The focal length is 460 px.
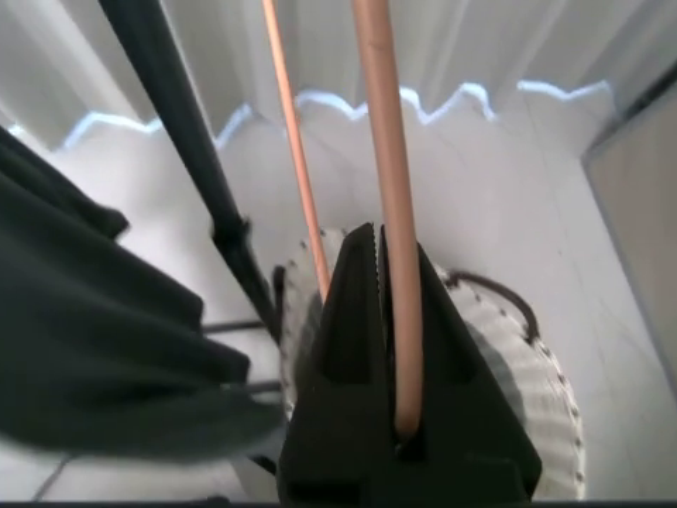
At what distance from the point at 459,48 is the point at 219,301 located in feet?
2.644

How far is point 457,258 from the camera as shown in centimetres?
113.7

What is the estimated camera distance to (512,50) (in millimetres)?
1071

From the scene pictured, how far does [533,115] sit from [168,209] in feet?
3.353

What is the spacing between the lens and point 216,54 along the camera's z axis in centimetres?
96.3

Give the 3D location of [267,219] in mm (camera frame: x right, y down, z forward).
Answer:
(-176, -85, 1129)

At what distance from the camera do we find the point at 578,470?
0.562 metres

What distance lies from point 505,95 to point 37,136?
1.185m

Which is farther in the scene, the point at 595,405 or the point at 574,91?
the point at 574,91

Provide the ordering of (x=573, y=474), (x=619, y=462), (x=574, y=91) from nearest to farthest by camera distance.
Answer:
(x=573, y=474) → (x=619, y=462) → (x=574, y=91)

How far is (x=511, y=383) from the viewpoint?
0.734m

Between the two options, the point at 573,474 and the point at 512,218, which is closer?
the point at 573,474

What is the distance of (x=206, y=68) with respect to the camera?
0.975 meters

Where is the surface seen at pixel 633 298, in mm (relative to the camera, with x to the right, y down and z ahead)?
(729, 110, 1112)

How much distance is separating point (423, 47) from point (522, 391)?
31.24 inches

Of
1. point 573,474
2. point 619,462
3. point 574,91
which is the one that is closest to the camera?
point 573,474

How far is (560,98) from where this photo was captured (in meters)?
1.294

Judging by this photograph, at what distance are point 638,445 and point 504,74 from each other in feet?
3.051

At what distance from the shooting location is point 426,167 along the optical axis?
120.9 cm

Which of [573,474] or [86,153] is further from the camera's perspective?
[86,153]

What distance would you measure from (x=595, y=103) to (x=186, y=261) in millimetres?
1209

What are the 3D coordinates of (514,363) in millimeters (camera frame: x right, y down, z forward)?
(268, 167, 692)

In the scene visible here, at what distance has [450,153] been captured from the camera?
4.025ft
